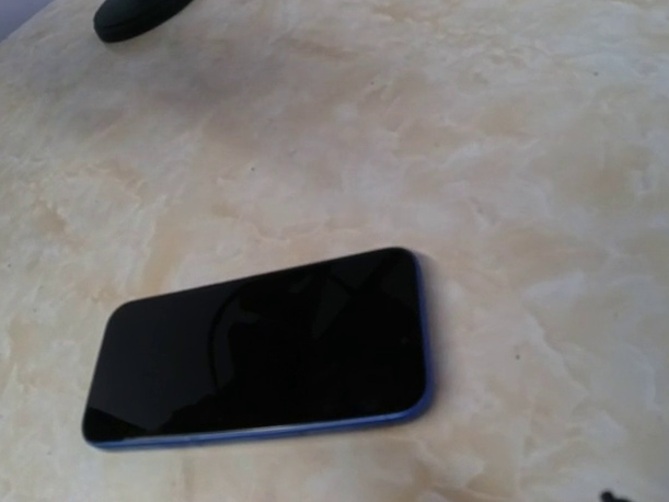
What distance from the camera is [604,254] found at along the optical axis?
0.650 feet

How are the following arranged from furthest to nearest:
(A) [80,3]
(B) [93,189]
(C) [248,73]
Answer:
(A) [80,3] → (C) [248,73] → (B) [93,189]

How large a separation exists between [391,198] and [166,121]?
181 millimetres

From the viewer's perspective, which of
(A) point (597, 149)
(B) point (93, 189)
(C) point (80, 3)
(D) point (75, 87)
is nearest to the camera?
(A) point (597, 149)

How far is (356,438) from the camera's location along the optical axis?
187mm

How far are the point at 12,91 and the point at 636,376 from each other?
0.56 metres

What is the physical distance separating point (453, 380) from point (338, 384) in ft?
0.13

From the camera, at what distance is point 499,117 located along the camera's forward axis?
0.847 feet

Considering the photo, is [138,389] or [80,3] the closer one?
[138,389]

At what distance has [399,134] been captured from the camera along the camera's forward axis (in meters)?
0.27

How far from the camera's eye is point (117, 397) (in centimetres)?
22.1

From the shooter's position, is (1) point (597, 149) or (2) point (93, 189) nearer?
(1) point (597, 149)

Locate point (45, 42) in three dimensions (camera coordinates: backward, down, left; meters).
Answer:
(-0.548, -0.227, 0.316)

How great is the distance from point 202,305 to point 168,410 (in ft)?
0.16

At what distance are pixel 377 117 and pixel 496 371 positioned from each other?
152 millimetres

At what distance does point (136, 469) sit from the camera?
0.20 metres

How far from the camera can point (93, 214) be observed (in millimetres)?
316

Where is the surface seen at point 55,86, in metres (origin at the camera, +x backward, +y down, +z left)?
(-0.459, -0.148, 0.250)

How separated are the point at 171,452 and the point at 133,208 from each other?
0.15m

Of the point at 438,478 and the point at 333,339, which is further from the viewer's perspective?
the point at 333,339

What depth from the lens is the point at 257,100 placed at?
33.1 centimetres

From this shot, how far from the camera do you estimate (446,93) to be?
0.919ft

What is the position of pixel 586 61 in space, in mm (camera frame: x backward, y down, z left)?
(-263, -96, -129)
